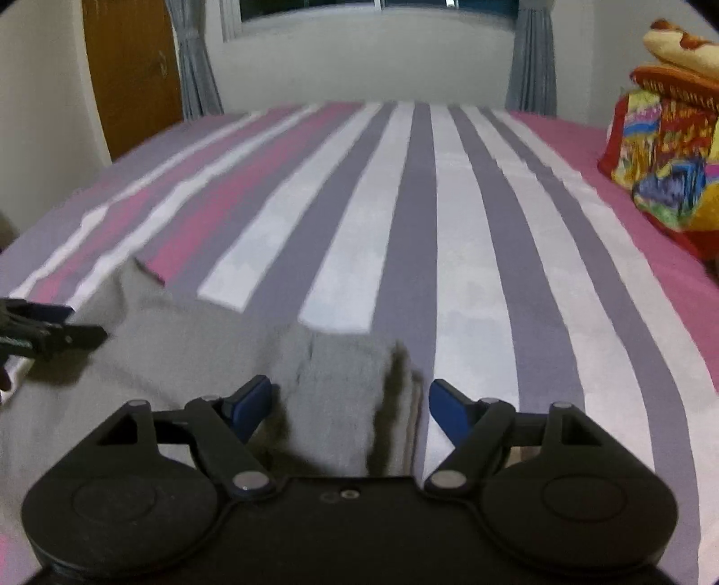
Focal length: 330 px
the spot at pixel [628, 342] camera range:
0.199 m.
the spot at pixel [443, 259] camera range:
0.283 m.
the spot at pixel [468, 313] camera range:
0.235 m.
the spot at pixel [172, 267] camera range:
0.305 m.
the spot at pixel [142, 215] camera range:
0.417 m.
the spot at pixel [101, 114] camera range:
1.548 m.
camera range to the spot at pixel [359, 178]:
0.428 m.
